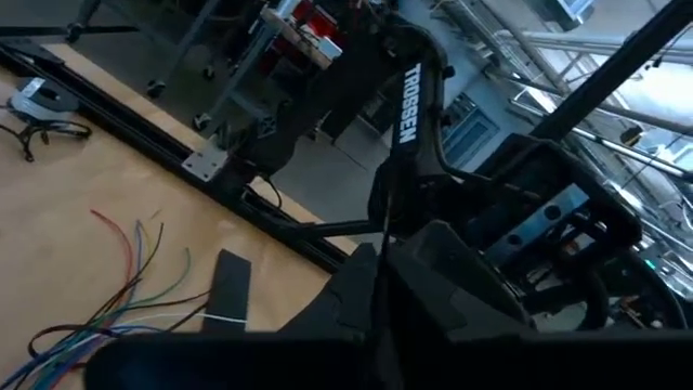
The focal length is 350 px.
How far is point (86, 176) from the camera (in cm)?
45.6
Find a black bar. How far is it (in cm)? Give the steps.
Position in the image: (669, 21)
Edge pixels: (605, 61), (623, 81)
Size in the image = sqrt((623 - 605)**2 + (81 - 61)**2) = 27 px
Real size ~ 4.2 cm
Distance from the camera = focal length * real size / size in the image = 350 * 4.2 / 27 = 54.4 cm
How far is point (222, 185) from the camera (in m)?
0.612
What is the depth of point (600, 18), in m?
3.663
